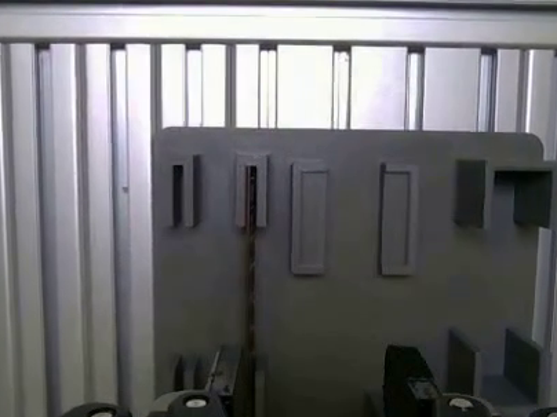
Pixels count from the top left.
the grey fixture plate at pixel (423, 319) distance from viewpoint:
29.5 centimetres
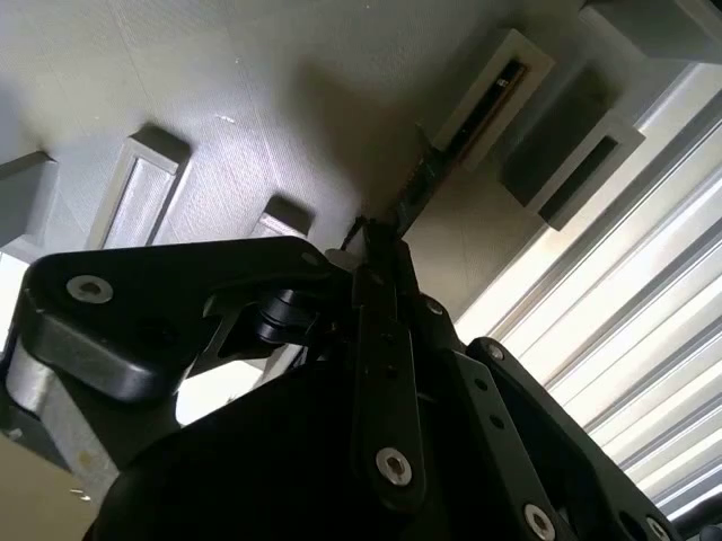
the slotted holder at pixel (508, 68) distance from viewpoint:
12.1 centimetres
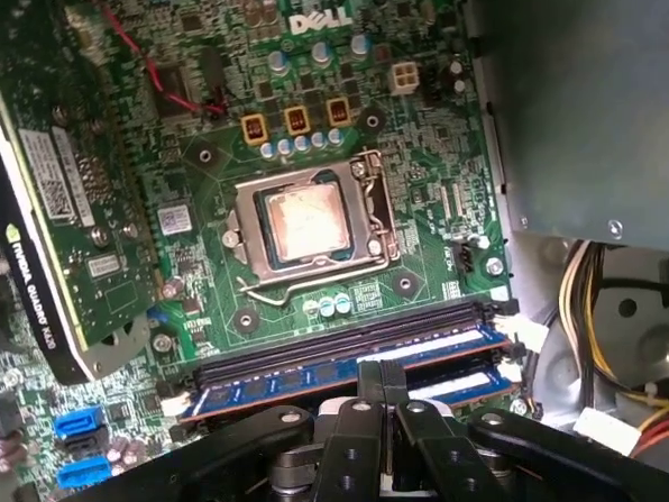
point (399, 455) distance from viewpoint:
11.6 centimetres
